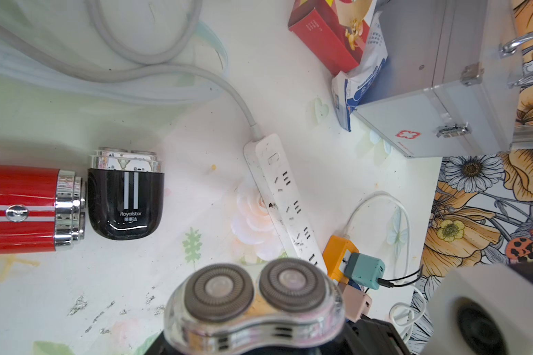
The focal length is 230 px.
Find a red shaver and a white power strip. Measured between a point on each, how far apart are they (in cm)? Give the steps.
Red shaver: pixel (9, 208), depth: about 14.6 cm
White power strip: pixel (267, 161), depth: about 27.0 cm
Difference in the image plane: about 17.6 cm
Depth difference = 27.0 - 14.6 = 12.4 cm
Distance = sqrt(difference in the image plane^2 + depth difference^2) = sqrt(17.6^2 + 12.4^2) = 21.5 cm
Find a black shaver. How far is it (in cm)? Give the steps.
Position in the image: (125, 176)
Edge pixels: (122, 239), (127, 151)
Apparent size = sqrt((127 - 122)^2 + (239 - 151)^2) = 88 px
Real size: about 6.7 cm
Depth = focal length * real size / apparent size = 230 * 6.7 / 88 = 17.5 cm
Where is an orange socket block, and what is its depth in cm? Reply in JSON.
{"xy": [340, 247], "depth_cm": 37.3}
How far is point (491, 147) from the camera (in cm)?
39.2
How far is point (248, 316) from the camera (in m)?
0.063
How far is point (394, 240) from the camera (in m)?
0.537
